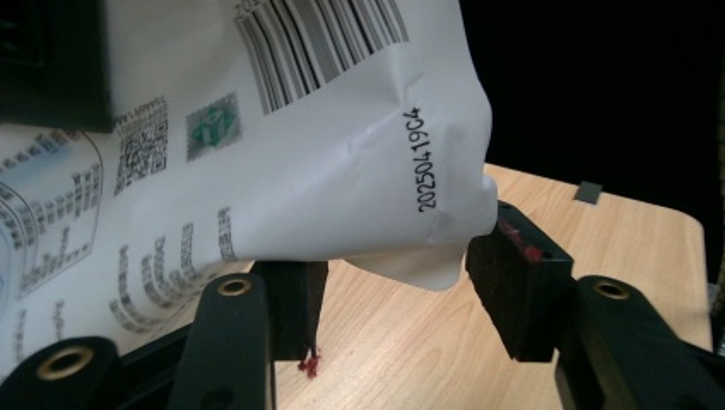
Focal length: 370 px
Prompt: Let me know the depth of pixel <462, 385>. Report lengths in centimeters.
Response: 20.7 cm

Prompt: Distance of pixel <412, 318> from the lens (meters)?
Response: 0.248 m

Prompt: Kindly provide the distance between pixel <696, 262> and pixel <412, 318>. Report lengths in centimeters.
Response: 23.6 cm

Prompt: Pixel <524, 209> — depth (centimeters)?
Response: 36.0 cm

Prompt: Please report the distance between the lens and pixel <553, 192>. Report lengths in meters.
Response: 0.385 m

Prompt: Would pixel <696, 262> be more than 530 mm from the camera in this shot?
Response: no

